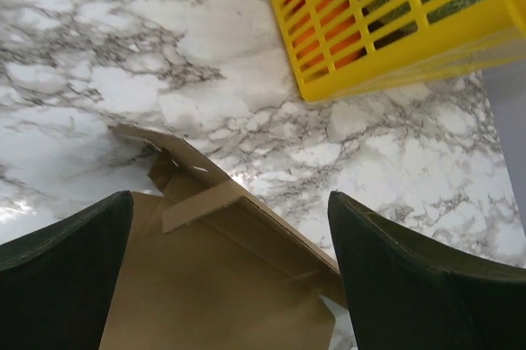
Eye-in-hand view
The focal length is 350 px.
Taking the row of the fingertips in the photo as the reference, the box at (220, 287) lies below it.
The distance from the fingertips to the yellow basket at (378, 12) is 0.217 metres.
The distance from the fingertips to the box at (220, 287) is 0.183 metres.
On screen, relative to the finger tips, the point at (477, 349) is lower.
